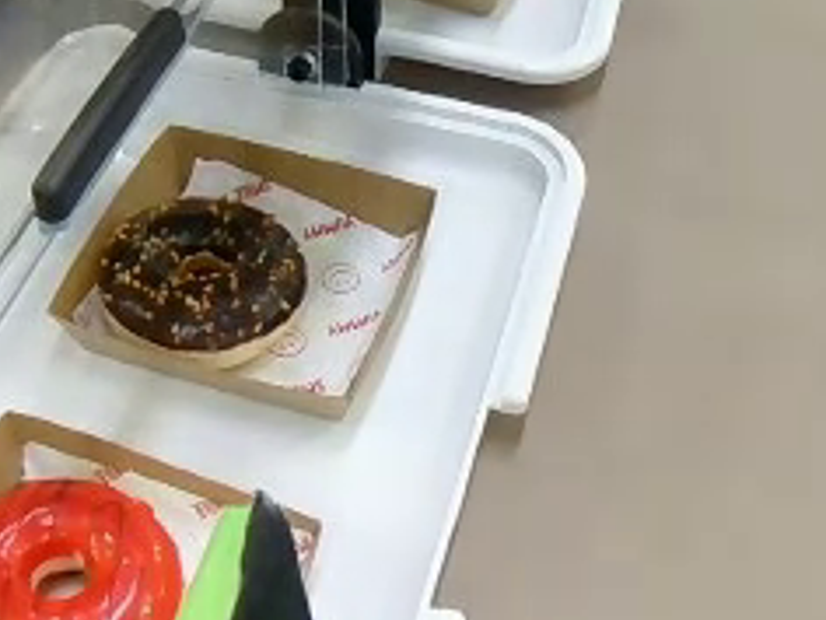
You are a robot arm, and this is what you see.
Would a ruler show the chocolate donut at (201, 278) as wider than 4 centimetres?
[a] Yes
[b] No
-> [a] Yes
